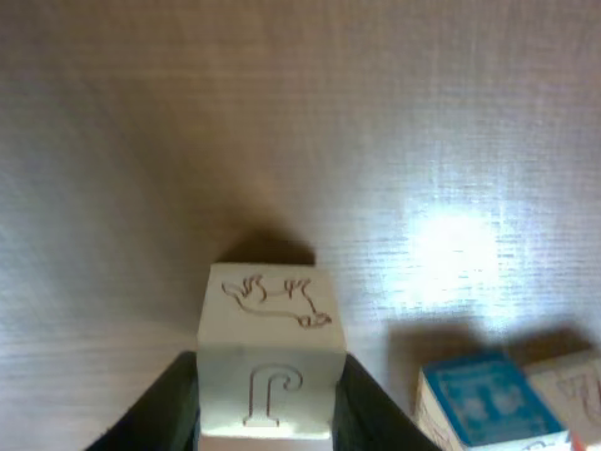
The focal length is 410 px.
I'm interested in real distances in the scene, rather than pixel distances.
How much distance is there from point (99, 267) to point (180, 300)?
0.02 meters

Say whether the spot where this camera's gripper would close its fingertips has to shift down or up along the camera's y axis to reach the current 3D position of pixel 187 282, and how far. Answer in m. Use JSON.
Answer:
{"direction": "up", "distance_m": 0.019}

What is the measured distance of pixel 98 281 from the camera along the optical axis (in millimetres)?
100

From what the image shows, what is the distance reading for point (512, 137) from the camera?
0.337ft

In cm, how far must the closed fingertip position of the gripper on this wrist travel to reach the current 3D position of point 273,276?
2.3

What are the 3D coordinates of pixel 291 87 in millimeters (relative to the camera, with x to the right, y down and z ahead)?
(-2, -30, 87)

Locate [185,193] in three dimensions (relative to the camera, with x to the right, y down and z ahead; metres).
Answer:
(-0.027, -0.008, 0.094)

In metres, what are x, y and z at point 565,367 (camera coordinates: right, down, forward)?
(0.088, 0.047, 0.143)

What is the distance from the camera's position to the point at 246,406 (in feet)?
0.29

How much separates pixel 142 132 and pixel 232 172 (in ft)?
0.07

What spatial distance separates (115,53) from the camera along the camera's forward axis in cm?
7.7

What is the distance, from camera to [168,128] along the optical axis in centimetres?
8.6

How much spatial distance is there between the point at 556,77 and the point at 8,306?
14.5 centimetres

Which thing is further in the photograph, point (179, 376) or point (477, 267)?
point (477, 267)

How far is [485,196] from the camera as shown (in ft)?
0.36

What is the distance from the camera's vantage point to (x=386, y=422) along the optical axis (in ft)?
0.21

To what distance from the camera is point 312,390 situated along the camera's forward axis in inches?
3.46

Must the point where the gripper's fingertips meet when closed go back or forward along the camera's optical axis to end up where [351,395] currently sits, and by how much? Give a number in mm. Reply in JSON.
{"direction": "back", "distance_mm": 19}

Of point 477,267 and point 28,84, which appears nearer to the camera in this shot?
point 28,84

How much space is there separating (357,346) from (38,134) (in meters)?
0.10

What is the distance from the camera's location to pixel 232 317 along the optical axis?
0.09m

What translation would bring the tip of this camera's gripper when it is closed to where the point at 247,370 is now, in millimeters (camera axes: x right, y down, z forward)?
(-2, -4, -10)

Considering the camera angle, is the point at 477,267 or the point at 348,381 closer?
the point at 348,381

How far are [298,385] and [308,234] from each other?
37mm

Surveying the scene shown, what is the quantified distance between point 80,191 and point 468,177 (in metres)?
0.09

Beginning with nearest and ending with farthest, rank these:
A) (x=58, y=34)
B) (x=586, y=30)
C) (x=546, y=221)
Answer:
(x=58, y=34)
(x=586, y=30)
(x=546, y=221)

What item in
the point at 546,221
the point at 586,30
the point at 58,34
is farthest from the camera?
the point at 546,221
